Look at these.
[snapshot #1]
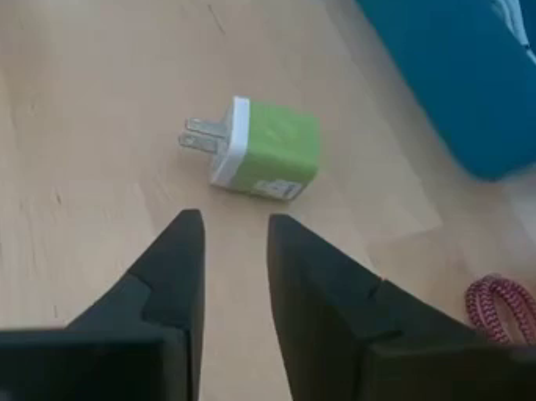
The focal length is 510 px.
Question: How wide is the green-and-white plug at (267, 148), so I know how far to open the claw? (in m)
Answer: It measures about 0.039 m.

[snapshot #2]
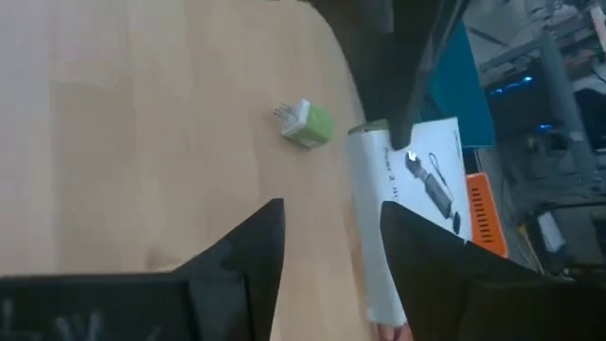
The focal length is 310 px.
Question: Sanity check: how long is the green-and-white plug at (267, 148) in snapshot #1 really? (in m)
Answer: Estimated 0.058 m.

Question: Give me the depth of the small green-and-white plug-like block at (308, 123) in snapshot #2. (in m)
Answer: 0.279 m, roughly.

